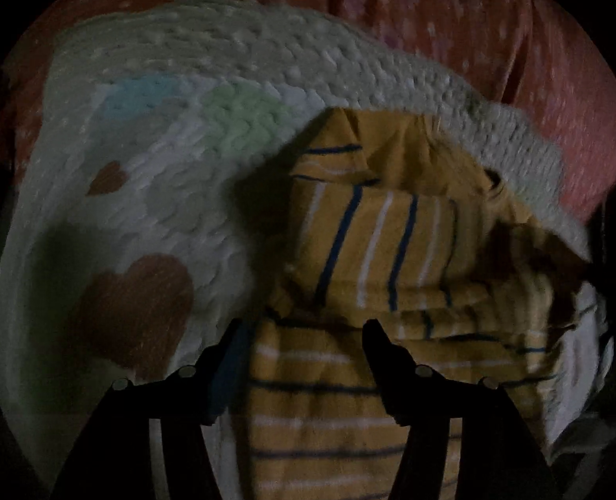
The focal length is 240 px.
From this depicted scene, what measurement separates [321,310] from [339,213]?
0.058 metres

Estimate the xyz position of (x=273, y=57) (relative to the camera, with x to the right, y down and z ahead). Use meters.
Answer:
(-0.033, -0.190, 0.181)

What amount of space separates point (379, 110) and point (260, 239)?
18.0 centimetres

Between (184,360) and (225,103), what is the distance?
220 mm

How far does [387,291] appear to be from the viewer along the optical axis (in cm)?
14.0

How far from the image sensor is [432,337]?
130 millimetres

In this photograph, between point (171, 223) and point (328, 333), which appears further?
point (171, 223)

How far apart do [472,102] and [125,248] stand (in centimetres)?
40.1

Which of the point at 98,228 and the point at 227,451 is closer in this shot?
the point at 227,451

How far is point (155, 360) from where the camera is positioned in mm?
111

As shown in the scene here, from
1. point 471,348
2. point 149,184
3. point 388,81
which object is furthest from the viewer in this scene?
point 388,81

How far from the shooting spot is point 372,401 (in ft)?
0.358

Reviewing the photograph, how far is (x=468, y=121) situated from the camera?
0.769 feet

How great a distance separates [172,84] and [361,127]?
7.75 inches

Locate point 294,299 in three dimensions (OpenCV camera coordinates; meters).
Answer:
(-0.008, 0.028, 0.136)

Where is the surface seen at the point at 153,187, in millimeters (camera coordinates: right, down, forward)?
(-125, -52, 162)

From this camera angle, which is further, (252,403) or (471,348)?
(471,348)

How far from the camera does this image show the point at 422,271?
148mm

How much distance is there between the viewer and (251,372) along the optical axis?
0.106 meters

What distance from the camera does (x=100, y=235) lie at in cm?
13.4

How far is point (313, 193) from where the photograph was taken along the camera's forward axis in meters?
0.143

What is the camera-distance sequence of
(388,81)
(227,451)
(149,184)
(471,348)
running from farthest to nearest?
(388,81) > (149,184) > (471,348) > (227,451)

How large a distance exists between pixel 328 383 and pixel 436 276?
0.102m
